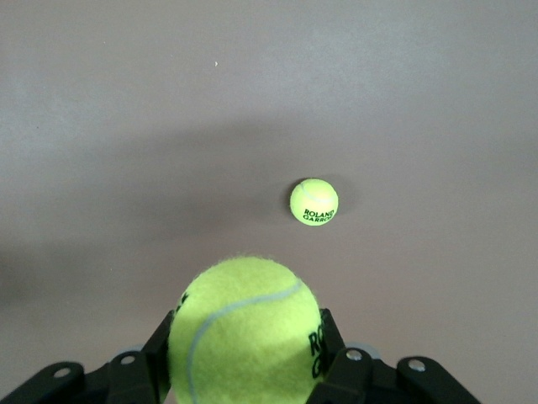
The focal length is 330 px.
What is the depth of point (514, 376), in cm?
59.4
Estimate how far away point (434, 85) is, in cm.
44.7
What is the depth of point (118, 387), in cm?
9.4
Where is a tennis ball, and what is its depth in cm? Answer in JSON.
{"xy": [245, 337], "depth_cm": 11.7}
